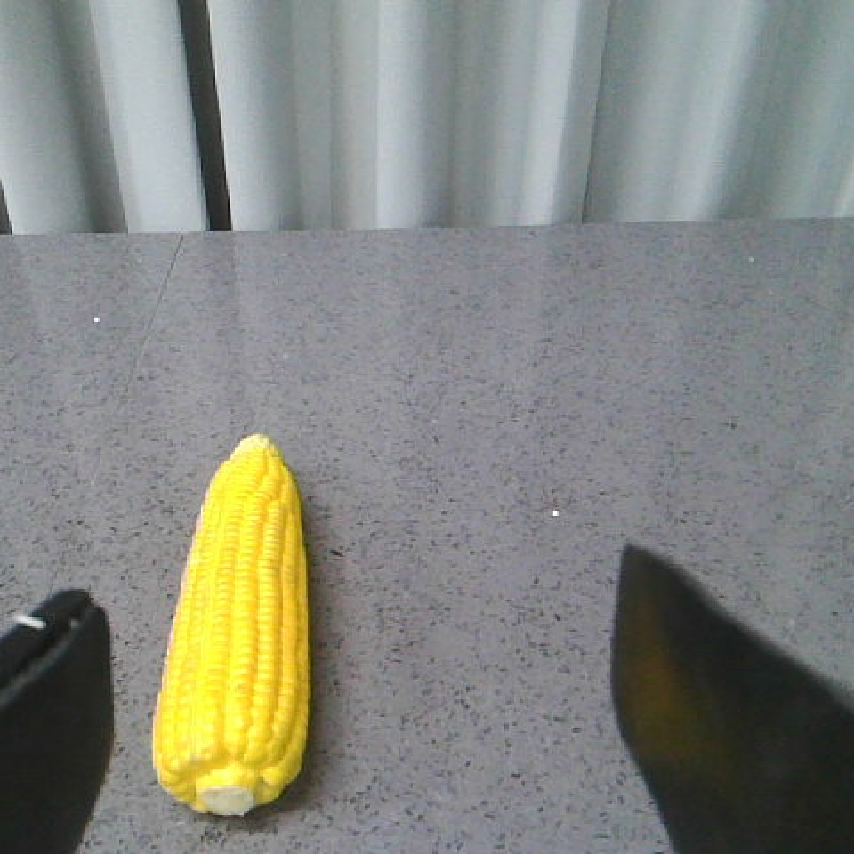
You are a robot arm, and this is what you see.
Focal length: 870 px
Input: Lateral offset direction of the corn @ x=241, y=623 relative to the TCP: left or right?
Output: left
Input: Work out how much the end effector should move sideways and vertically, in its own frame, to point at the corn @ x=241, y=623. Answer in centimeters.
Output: 4.2 cm to the left / 10.6 cm down
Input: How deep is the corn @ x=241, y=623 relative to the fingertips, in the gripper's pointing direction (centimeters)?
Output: approx. 15.9 cm
